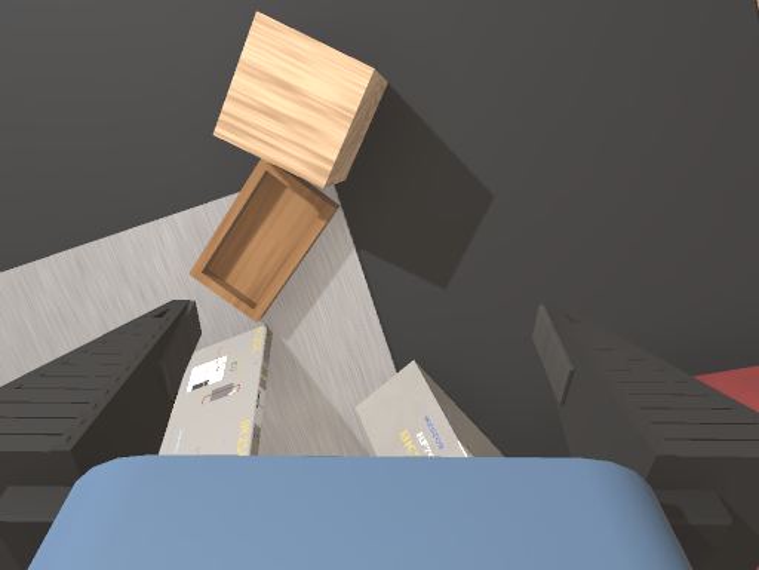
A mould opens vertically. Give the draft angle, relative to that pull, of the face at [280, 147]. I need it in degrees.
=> 90
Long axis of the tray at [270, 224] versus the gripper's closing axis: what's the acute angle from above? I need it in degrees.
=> 55
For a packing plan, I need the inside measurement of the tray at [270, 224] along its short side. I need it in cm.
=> 3.3
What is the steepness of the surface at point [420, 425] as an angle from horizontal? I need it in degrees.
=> 45
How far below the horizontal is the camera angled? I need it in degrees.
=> 74
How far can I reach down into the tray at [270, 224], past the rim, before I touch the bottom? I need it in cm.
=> 0.8
